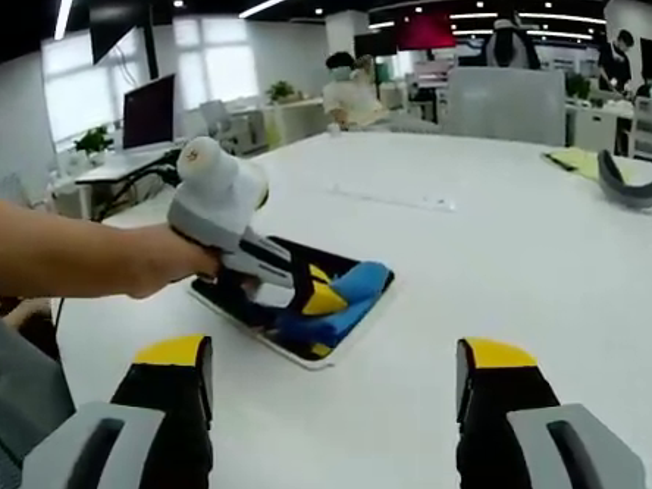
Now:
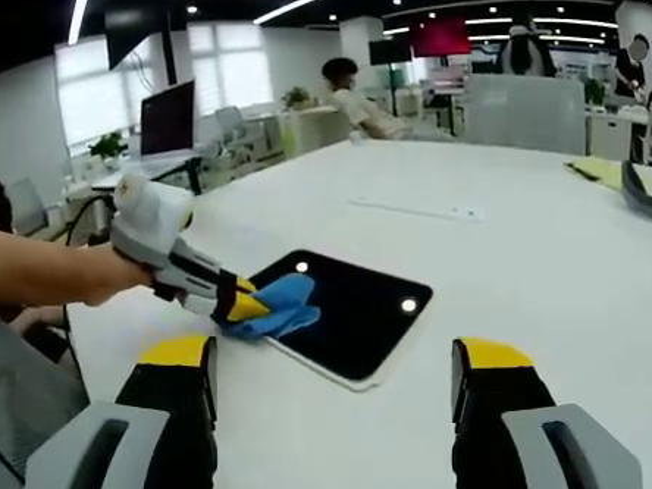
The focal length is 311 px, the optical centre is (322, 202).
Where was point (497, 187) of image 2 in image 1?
[474, 177]
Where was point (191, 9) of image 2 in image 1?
[177, 3]
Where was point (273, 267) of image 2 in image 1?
hidden
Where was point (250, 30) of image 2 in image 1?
[235, 24]
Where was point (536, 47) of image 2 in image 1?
[521, 41]
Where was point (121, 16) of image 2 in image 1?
[105, 11]
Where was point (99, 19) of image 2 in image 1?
[84, 15]
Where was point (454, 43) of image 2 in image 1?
[439, 37]
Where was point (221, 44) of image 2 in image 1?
[206, 38]
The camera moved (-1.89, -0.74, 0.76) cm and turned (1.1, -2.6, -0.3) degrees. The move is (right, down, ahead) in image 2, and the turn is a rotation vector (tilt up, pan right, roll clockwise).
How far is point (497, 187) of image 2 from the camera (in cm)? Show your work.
Match in image 1: (474, 177)
Lens distortion: too large to triangulate
Depth ~ 60.2 cm
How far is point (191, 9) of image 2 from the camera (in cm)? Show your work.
Match in image 1: (177, 3)
Lens distortion: too large to triangulate
Depth ~ 376.9 cm
